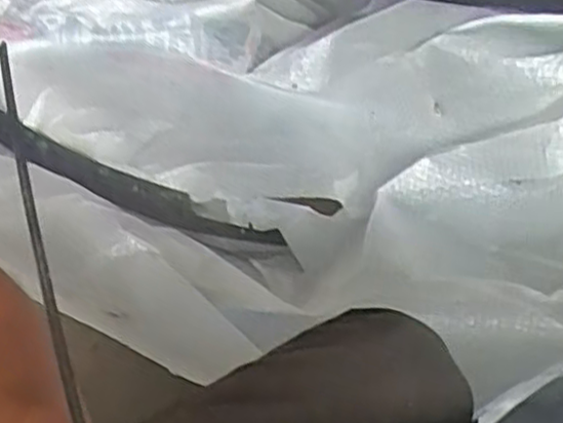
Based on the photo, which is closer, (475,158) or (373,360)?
(373,360)

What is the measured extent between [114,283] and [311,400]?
20.81 inches

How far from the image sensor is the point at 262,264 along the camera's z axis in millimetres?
1007

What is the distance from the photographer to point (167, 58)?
4.441 ft

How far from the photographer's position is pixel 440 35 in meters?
1.075

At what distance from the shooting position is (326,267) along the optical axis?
98.7cm

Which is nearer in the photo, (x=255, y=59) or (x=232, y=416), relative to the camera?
(x=232, y=416)

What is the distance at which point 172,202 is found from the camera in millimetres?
1092

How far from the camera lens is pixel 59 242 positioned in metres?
1.002

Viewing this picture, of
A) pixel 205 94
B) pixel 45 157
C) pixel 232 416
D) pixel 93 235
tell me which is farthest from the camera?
pixel 205 94

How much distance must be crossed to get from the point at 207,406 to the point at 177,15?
0.978 m

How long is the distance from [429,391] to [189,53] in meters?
0.979

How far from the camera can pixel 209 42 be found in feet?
4.260

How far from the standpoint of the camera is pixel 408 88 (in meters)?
1.132

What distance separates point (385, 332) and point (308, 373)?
0.067m

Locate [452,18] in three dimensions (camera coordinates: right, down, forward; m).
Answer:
(0.248, -0.279, 1.109)

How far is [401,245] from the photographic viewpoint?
1.044 m

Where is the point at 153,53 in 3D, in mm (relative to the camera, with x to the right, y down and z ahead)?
(-228, -279, 1340)

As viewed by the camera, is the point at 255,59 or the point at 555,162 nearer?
the point at 555,162

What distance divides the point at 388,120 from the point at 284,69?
0.190 m

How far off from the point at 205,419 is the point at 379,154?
800 millimetres

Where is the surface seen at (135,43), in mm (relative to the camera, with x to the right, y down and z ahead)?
(-255, -294, 1321)

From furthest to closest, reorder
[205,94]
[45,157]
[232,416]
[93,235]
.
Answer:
[205,94] > [45,157] > [93,235] > [232,416]
